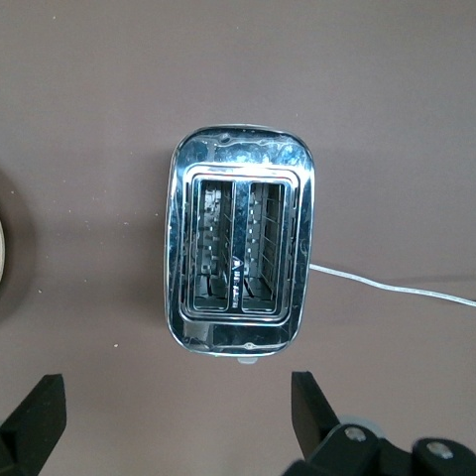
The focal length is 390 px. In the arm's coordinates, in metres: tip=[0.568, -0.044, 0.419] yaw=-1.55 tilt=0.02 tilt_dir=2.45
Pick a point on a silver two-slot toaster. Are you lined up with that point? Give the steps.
Silver two-slot toaster: pixel (239, 213)
Where the gripper would land: (194, 264)
Error right in the image ~ 0.048 m
Error up in the image ~ 0.053 m
Image right, in the arm's axes = (cos(yaw), sin(yaw)) = (cos(-1.55), sin(-1.55)) = (0.021, -1.000)
Image up, in the arm's axes = (-sin(yaw), cos(yaw)) = (1.000, 0.021)
Move = error right * image right + error up * image up = 0.048 * (0.021, -1.000) + 0.053 * (1.000, 0.021) = (0.054, -0.047) m
New position = tip + move = (0.568, -0.044) + (0.054, -0.047) = (0.622, -0.091) m
Distance to move = sqrt(0.054**2 + (-0.047)**2) = 0.072 m
Lined up (within 0.02 m)? 0.072 >= 0.02, so no
